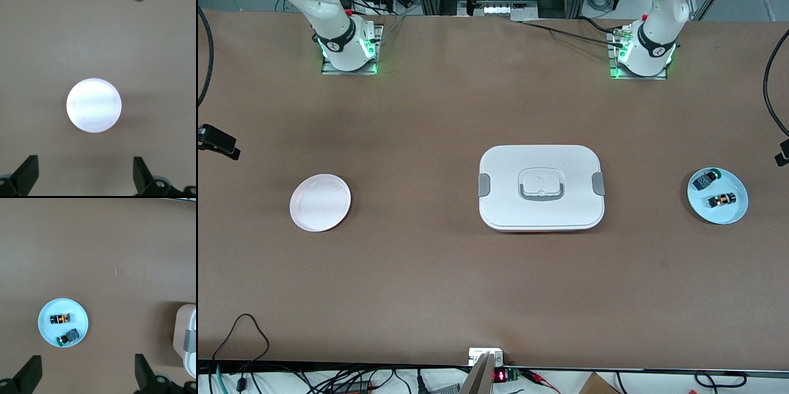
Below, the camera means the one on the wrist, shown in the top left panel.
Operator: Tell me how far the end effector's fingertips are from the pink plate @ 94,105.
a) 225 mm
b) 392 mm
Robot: b) 392 mm
